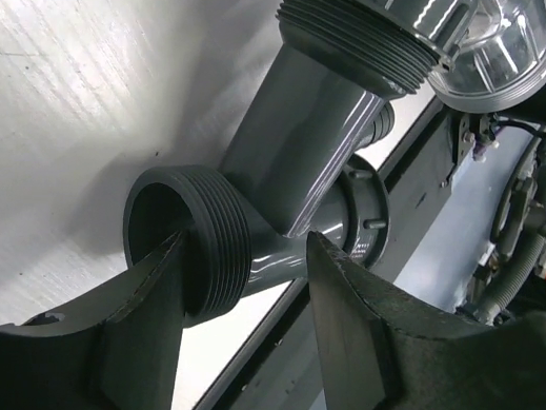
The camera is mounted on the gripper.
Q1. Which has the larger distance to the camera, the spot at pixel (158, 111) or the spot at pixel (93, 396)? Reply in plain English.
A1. Comparing the spot at pixel (93, 396) and the spot at pixel (158, 111), the more distant object is the spot at pixel (158, 111).

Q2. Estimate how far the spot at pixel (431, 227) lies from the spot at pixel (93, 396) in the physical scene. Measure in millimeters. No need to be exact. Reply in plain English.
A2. The distance of the spot at pixel (93, 396) from the spot at pixel (431, 227) is about 486 mm.

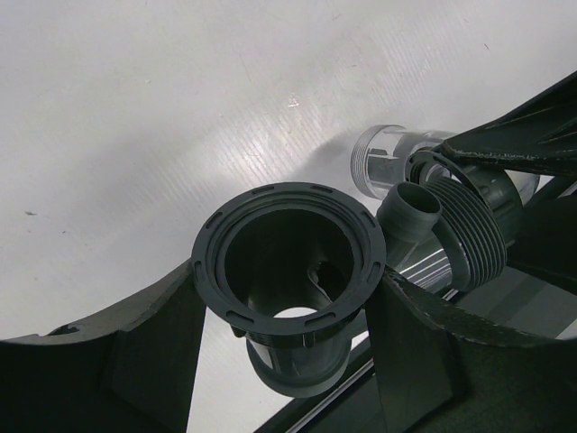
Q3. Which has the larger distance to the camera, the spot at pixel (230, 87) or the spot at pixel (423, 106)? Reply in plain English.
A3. Comparing the spot at pixel (423, 106) and the spot at pixel (230, 87), the more distant object is the spot at pixel (423, 106).

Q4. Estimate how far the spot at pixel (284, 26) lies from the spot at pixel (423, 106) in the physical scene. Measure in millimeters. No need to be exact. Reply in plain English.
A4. The distance of the spot at pixel (423, 106) from the spot at pixel (284, 26) is about 151 mm.

